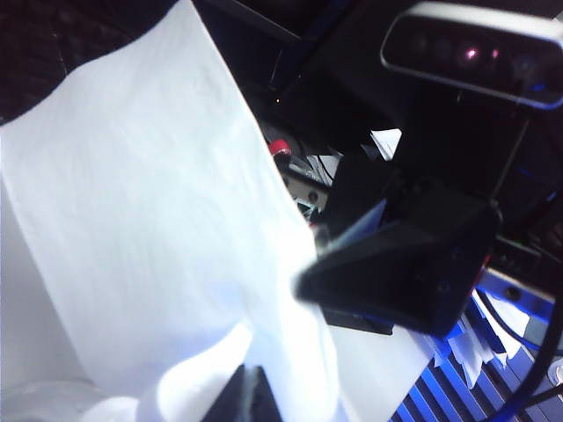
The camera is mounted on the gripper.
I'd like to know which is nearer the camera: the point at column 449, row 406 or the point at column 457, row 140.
the point at column 457, row 140

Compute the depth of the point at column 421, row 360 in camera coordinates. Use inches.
around 22.3 inches

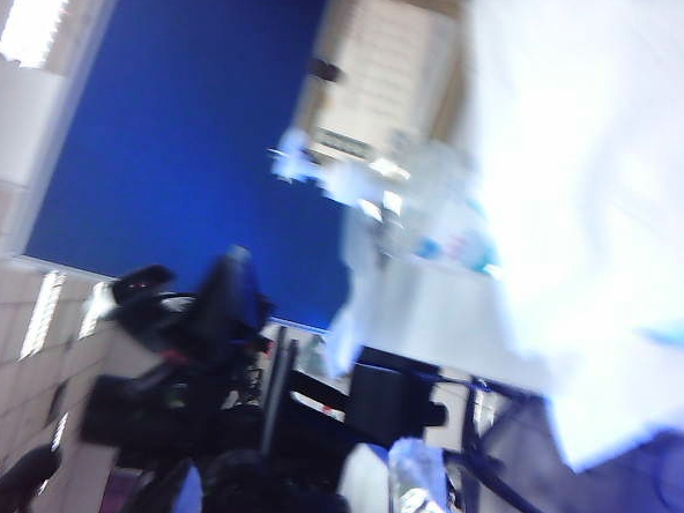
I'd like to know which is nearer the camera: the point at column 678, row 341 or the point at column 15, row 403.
the point at column 678, row 341

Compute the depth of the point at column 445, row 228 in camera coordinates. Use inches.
around 13.3 inches

